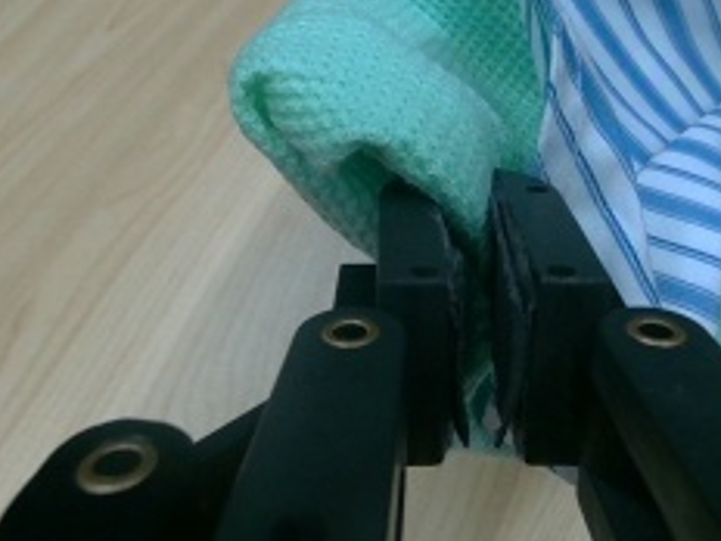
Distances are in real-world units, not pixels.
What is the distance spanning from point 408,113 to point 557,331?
40mm

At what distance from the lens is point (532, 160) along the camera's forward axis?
0.390ft

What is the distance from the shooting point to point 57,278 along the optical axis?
0.25m

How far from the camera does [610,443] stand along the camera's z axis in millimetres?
74

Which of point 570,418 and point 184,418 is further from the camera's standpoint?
point 184,418

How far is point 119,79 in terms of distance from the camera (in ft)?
0.95

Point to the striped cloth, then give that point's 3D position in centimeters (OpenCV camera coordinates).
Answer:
[672,66], at (6.0, -3.9, 12.3)

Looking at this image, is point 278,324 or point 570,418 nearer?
point 570,418

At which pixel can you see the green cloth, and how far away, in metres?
(380, 66), 0.101 metres

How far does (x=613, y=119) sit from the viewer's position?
11.8 cm

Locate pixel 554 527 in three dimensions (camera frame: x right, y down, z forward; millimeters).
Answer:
(55, 72, 188)

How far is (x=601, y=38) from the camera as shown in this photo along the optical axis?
12.0 cm

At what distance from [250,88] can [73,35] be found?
24.4 centimetres

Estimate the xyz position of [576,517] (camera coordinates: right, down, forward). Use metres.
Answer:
(0.061, 0.069, 0.188)

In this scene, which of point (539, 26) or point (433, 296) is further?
point (539, 26)

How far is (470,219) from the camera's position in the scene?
0.334ft

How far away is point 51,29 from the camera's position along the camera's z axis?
12.23 inches

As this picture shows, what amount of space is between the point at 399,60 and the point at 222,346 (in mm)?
147

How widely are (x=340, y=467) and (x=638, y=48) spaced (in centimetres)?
10.2
